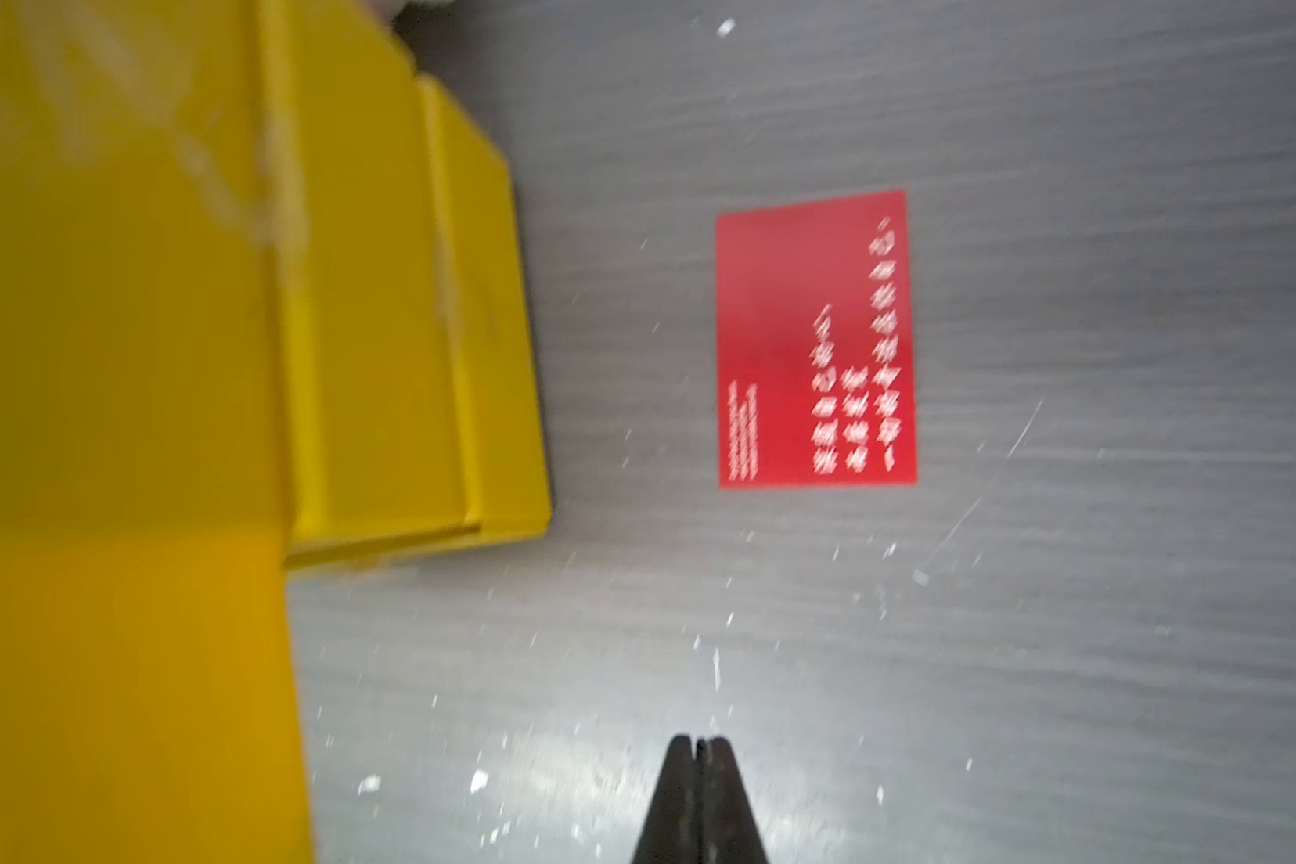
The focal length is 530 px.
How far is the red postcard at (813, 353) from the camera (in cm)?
26.1
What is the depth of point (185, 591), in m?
0.122
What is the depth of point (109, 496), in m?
0.111
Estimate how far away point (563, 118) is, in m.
0.319
